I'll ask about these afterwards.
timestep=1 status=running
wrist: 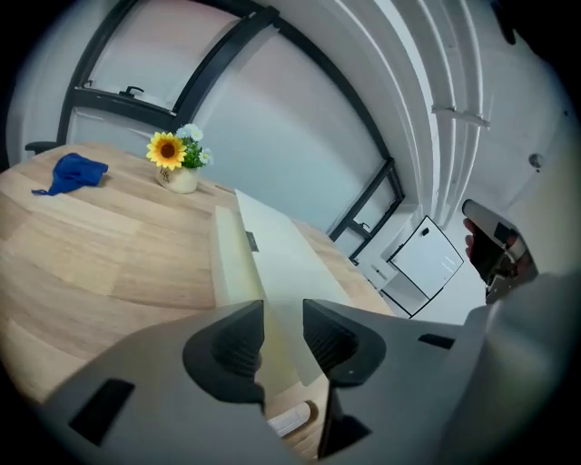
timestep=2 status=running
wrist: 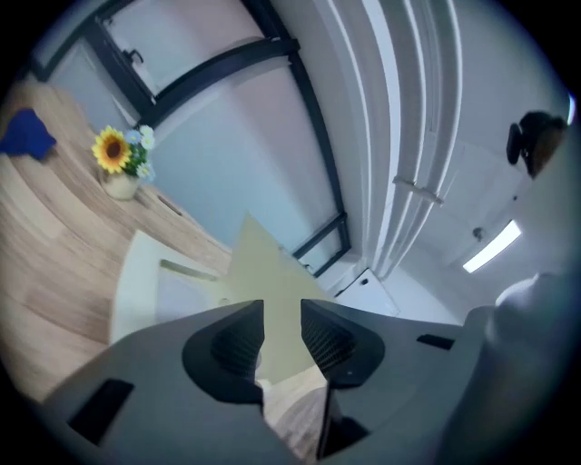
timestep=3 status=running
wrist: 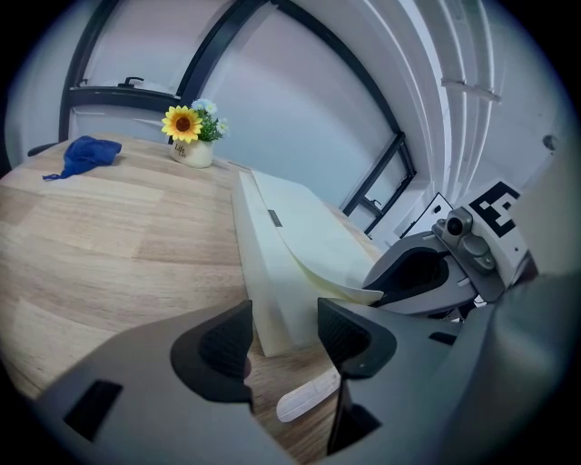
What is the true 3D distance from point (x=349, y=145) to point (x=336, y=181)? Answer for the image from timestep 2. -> 46.4 cm
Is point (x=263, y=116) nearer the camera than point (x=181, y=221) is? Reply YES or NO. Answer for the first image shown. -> NO
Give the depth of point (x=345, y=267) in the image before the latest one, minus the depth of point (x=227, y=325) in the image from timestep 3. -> 208.7 cm
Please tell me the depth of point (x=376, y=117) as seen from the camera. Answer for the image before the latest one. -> 64.8 cm
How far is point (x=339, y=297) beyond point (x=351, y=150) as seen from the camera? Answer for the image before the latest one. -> 114.5 cm
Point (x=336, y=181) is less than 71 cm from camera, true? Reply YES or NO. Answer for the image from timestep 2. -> NO
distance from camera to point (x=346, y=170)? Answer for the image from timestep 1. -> 117.1 cm
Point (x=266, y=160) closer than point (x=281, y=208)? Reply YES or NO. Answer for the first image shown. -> YES
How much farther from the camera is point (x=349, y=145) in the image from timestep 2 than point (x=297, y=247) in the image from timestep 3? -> 67.1 cm
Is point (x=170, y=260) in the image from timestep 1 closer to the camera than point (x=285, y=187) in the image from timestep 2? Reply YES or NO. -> YES
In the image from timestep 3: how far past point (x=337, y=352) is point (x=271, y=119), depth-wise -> 65.2 cm
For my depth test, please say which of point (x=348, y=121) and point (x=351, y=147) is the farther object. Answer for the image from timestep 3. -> point (x=351, y=147)
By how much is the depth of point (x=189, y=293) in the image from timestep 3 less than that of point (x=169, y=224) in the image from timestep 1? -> 11.0 cm
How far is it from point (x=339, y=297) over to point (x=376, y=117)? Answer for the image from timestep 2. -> 224.6 cm
